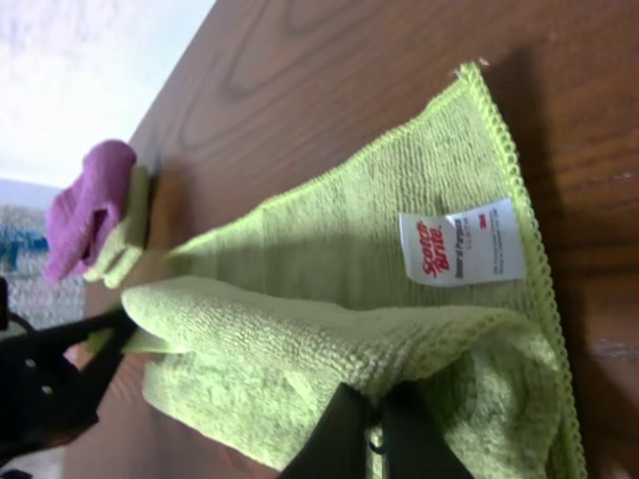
**Question:** Width across the white tag, please. (Unit: cm) Answer in JSON.
**Answer:** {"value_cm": 2.1}

**Question:** Tell me how far it is between the white tag at column 463, row 245 and the purple towel at column 85, row 213. (Unit: cm) Answer in JSON.
**Answer:** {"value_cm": 42.8}

**Question:** Which is more close to camera, the cloth at column 245, row 378 or the white tag? Answer in JSON.
**Answer:** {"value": "white tag"}

**Question:** What's the z-distance of the purple towel from the camera, in cm? Answer in JSON.
**Answer:** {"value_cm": 41.9}

